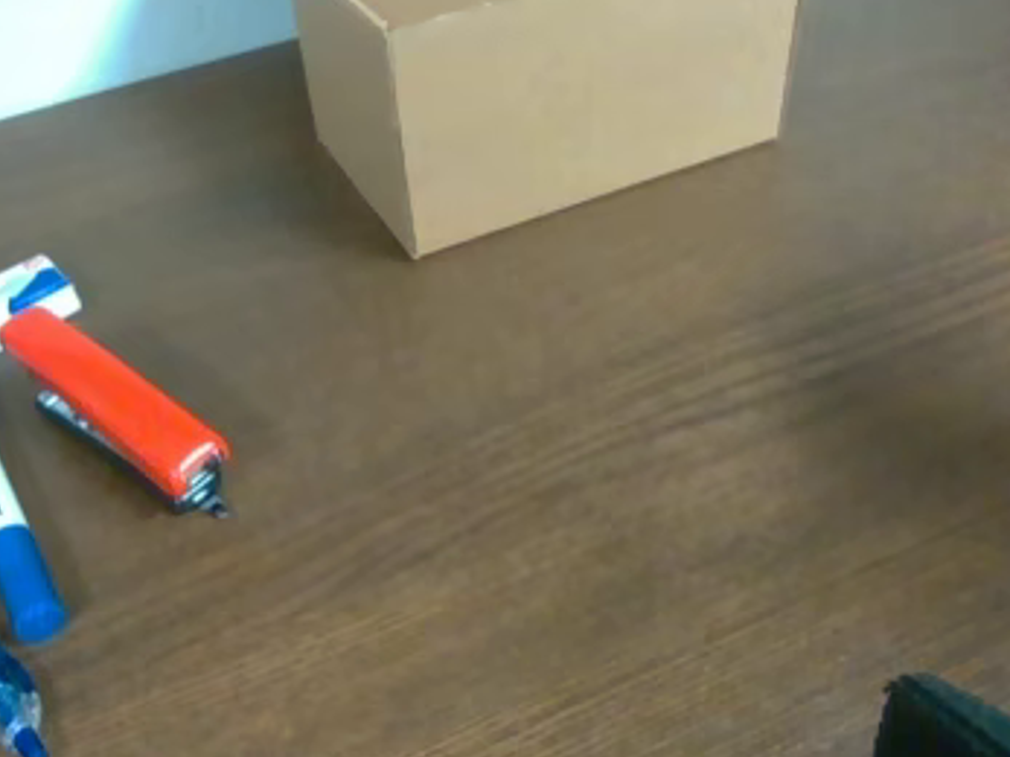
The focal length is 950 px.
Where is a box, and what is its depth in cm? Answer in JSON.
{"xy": [551, 7], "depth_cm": 36.3}
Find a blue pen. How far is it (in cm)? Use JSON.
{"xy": [1, 691], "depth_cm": 26.2}
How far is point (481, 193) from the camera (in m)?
0.401
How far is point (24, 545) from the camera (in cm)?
29.7
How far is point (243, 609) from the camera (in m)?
0.285
